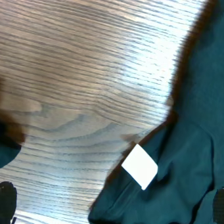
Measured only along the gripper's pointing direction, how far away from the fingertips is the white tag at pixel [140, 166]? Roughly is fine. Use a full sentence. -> In the gripper's forward direction, the gap from the tips to the white tag at pixel [140, 166] measures 10 cm.
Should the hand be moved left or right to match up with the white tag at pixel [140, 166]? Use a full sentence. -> With respect to the fingers, the white tag at pixel [140, 166] is located on the right.
